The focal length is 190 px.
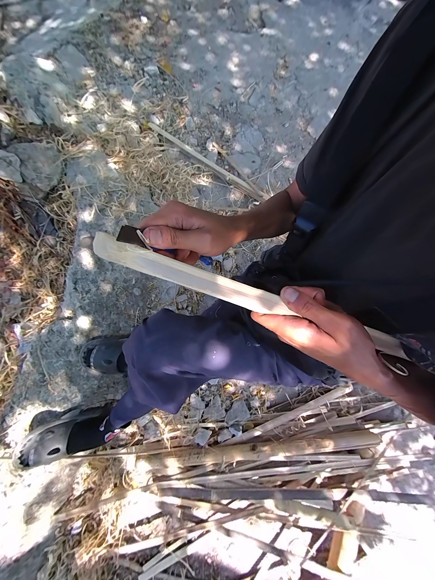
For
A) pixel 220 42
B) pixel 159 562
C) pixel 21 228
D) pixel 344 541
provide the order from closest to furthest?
pixel 344 541 < pixel 159 562 < pixel 21 228 < pixel 220 42

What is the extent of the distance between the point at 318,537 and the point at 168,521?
0.559 metres

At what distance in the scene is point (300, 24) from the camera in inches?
50.12

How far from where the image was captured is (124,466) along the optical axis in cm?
76.4

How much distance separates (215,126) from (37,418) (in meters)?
1.583

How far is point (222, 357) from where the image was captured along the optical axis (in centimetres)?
36.5

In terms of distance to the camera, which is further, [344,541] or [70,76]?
[70,76]

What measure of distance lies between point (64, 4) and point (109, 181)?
67.24 inches

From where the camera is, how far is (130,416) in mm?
638

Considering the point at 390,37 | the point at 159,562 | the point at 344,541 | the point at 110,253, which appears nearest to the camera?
the point at 110,253

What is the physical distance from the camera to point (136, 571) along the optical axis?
0.727 metres

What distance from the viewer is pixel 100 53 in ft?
3.684

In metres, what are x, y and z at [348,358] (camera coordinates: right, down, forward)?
(0.137, 0.071, 0.202)

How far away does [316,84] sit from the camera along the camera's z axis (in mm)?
1169

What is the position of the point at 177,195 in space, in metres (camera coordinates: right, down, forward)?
(-0.200, -0.467, 0.954)

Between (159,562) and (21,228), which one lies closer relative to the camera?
(159,562)

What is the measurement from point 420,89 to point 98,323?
0.937 meters

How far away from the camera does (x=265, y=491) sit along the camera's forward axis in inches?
28.30

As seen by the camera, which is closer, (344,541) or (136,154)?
(344,541)

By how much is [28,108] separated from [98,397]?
129.4 cm

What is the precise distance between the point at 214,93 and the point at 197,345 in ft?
4.945

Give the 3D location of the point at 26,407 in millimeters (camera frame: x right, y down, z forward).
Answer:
(-720, 441, 725)

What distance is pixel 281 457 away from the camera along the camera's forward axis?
0.749 m
